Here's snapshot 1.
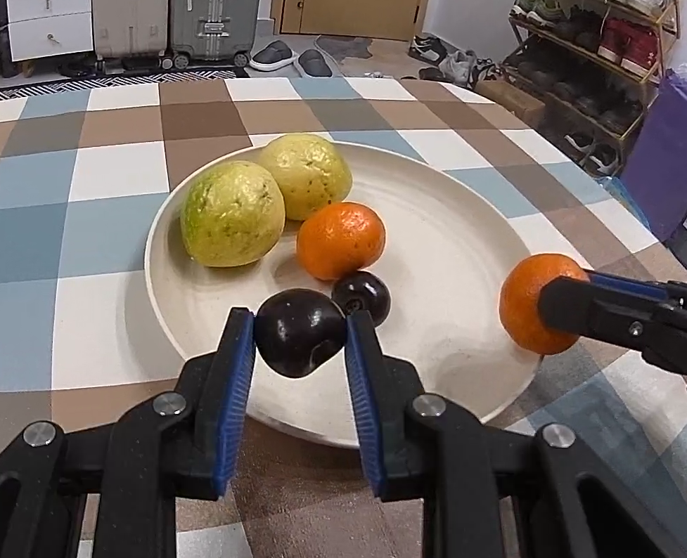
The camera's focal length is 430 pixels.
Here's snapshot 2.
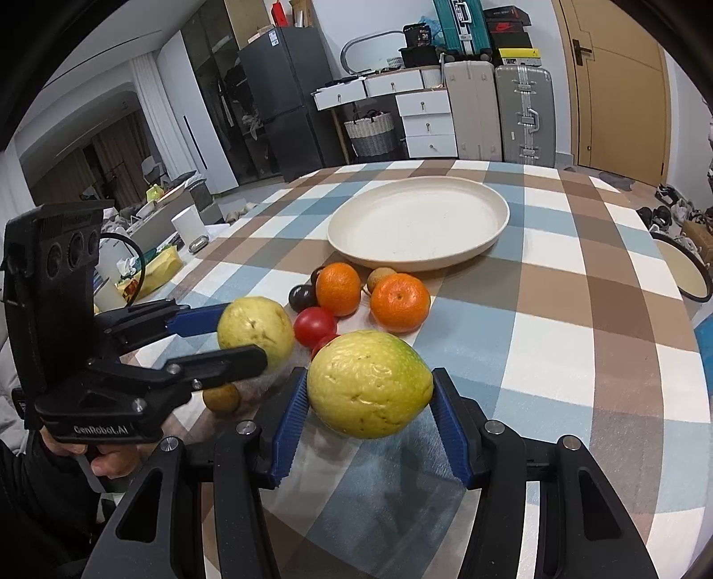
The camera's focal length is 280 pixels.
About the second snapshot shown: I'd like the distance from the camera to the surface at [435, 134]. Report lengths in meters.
1.483
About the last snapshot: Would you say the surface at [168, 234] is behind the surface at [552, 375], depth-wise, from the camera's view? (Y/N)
Y
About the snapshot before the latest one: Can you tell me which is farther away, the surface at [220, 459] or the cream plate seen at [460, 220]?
cream plate seen at [460, 220]
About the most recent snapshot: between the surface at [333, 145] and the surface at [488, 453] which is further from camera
surface at [333, 145]
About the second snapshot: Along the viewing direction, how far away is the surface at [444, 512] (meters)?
0.106
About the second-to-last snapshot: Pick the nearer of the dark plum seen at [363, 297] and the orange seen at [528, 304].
orange
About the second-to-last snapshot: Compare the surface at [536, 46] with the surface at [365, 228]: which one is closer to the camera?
surface at [365, 228]
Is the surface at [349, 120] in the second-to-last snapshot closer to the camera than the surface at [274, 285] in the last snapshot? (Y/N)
N
